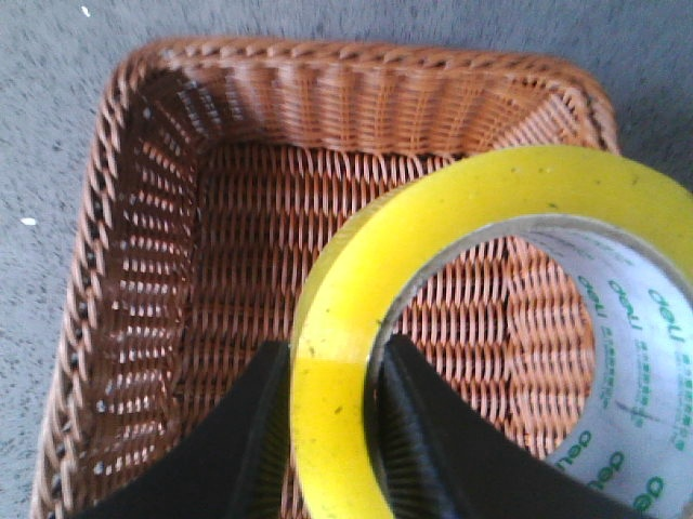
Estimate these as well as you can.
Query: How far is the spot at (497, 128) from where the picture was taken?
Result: That's 300 mm.
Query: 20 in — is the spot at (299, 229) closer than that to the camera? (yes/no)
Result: yes
